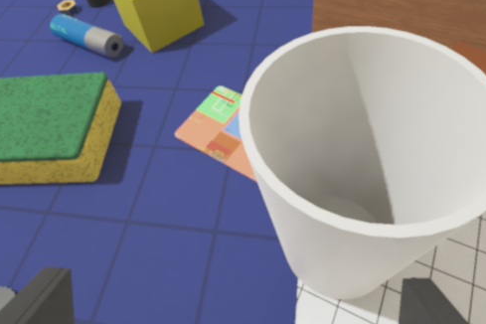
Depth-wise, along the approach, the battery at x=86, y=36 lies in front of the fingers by 8.7 in.
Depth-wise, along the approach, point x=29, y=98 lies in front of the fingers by 5.9 in.
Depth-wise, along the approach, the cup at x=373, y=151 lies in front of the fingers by 3.1 in.
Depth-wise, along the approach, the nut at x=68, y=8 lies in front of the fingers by 10.9 in.
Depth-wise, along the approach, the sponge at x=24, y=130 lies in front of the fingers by 5.1 in.
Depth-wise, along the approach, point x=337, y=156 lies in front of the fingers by 3.5 in.
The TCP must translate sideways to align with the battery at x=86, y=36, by 5.3 in to the left.
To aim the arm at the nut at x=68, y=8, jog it 6.9 in to the left and 4.2 in up.
